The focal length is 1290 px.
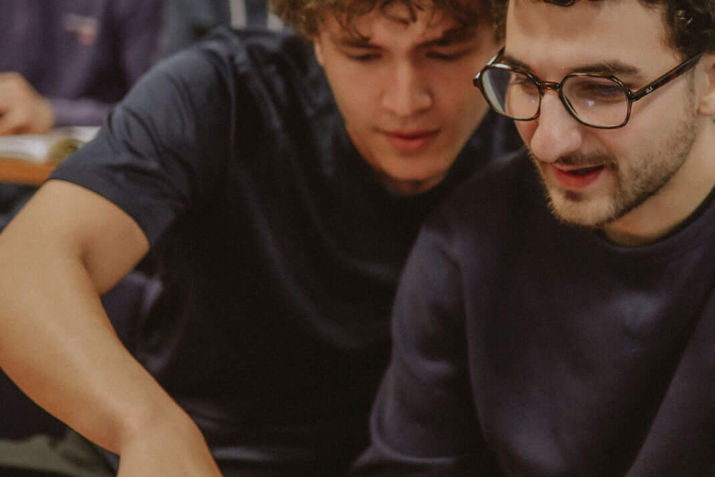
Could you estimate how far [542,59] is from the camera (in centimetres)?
111

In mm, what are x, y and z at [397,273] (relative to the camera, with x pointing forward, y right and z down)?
(1520, 48, 40)

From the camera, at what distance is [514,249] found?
1.27m

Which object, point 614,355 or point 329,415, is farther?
point 329,415

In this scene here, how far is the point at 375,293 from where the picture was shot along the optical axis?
5.04 feet

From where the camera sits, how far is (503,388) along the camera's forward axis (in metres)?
1.26

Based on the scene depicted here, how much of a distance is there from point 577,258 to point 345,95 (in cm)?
35

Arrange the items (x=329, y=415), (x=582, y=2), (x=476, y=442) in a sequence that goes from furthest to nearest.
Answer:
(x=329, y=415), (x=476, y=442), (x=582, y=2)

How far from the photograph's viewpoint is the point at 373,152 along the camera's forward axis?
146 cm

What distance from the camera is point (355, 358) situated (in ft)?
5.07

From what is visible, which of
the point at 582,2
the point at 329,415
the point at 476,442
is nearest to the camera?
the point at 582,2

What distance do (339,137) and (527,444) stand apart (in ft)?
1.48

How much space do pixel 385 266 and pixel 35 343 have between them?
439mm

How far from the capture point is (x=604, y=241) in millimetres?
1203

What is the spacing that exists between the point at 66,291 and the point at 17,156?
4.71ft

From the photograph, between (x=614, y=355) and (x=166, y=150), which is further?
(x=166, y=150)

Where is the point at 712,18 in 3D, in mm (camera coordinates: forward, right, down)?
(1107, 314, -194)

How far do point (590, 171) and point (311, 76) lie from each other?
0.52 meters

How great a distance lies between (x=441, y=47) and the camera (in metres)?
1.38

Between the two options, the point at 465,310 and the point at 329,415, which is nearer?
the point at 465,310

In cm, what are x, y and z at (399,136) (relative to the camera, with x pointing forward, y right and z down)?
(140, 5, -11)

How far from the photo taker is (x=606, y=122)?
3.59ft

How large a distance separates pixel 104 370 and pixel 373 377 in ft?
1.51
